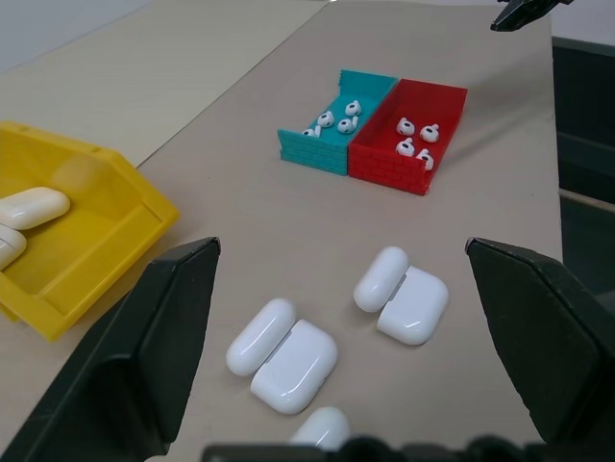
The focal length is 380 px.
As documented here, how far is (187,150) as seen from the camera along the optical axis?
379 mm

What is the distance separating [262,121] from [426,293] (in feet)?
0.89

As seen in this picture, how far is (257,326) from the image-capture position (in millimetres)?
202

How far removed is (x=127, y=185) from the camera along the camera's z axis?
25.7 centimetres

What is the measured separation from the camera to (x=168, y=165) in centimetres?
36.4

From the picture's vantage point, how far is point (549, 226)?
275 millimetres

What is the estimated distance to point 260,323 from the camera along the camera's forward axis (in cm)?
20.4

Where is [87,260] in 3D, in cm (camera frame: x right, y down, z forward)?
(-13.8, 1.8, 23.3)

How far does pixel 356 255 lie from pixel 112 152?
0.591 feet

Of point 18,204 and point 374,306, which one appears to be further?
point 18,204

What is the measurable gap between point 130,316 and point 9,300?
19.5 centimetres

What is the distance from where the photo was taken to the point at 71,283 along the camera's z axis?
224 millimetres

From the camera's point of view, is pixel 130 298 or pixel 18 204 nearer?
pixel 130 298

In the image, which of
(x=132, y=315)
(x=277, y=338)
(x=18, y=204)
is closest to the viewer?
(x=132, y=315)

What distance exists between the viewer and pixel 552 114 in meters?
0.38

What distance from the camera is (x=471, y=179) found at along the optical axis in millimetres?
318

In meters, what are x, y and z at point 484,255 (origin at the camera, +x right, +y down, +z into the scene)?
(0.044, 0.006, 0.095)

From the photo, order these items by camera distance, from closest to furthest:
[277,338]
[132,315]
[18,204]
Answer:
[132,315] < [277,338] < [18,204]

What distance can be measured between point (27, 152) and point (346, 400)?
0.30 meters

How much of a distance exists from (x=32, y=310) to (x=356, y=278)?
0.634 ft

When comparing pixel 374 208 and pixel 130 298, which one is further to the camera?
pixel 374 208

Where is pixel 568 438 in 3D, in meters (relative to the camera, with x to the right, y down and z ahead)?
(0.045, 0.036, 0.064)
